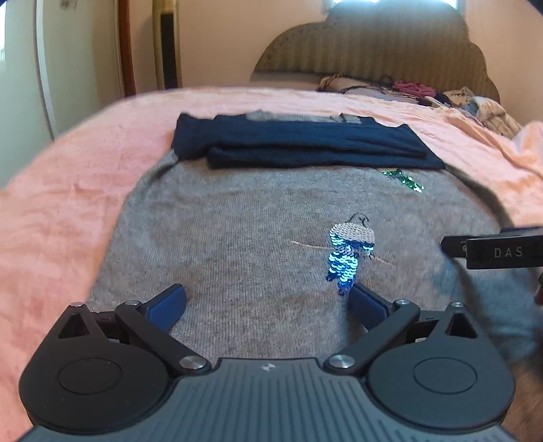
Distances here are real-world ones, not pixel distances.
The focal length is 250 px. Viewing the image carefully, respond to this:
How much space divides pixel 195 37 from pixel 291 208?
1395mm

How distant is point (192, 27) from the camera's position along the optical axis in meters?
1.030

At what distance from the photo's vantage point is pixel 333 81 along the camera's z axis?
114.4cm

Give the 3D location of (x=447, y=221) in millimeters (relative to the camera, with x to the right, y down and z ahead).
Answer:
(175, -5, 203)

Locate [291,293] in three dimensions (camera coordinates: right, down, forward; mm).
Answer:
(14, 39, 145)

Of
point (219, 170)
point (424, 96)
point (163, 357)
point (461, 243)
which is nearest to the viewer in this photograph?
point (163, 357)

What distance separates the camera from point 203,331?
123 mm

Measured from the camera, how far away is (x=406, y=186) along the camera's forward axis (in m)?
0.249

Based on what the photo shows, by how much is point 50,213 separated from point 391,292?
31.9cm

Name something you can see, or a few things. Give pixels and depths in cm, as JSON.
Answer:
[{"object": "grey knit sweater", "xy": [237, 232], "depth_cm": 18.4}, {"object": "padded headboard", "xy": [373, 40], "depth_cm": 110.5}, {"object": "pink bed cover", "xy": [68, 204], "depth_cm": 21.1}, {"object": "blue sequin bird", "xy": [350, 251], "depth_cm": 17.2}]

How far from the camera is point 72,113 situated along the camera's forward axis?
723mm

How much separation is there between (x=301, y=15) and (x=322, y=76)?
15.49 inches

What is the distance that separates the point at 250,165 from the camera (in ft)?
0.855

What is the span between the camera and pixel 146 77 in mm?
1182

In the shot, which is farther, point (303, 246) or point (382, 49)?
point (382, 49)

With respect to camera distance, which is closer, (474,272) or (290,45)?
(474,272)

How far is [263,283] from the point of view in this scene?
5.91 inches

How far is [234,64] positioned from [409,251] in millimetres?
1405
